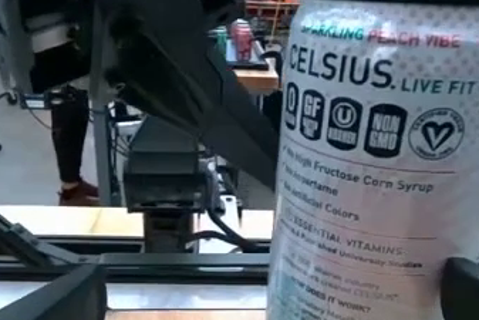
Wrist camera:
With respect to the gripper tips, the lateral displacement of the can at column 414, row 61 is 2.5 cm to the right.
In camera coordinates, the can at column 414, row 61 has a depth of 8.5 cm.
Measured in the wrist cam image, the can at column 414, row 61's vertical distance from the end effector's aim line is 5.2 cm up.
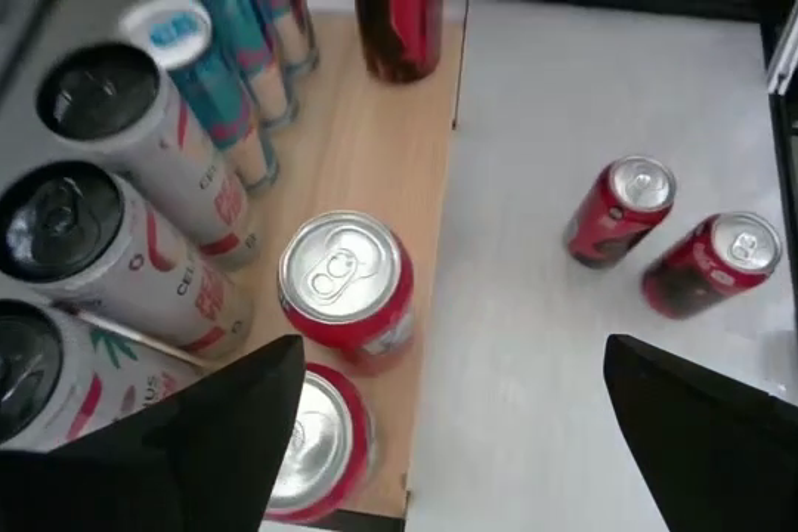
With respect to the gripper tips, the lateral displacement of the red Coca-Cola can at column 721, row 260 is 23.2 cm to the right.
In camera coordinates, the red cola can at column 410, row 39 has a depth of 34.8 cm.
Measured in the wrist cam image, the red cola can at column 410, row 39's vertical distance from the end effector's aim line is 9.6 cm up.
